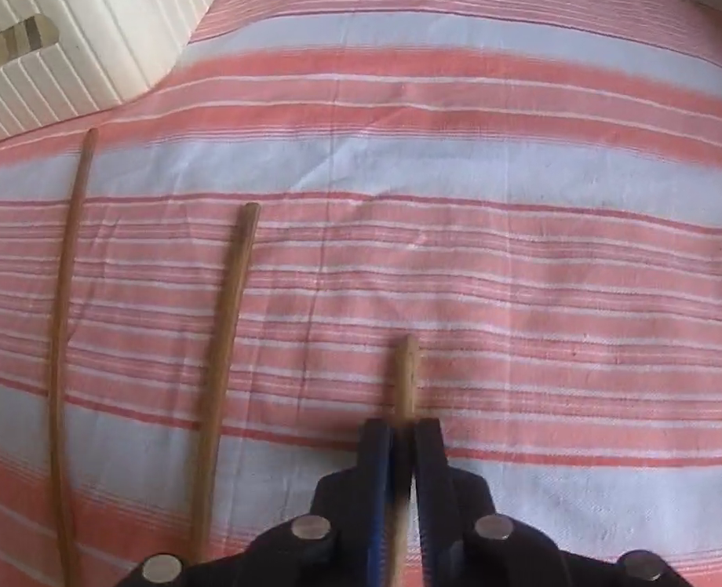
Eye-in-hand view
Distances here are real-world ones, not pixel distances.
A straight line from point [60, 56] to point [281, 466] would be 20.4 cm long.
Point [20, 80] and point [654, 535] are 31.7 cm apart.
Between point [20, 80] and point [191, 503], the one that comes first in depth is point [191, 503].
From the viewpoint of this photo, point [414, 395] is 12.7 cm away.
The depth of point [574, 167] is 15.4 cm.
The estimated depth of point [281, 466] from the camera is 12.4 cm.
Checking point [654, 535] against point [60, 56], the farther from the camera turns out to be point [60, 56].
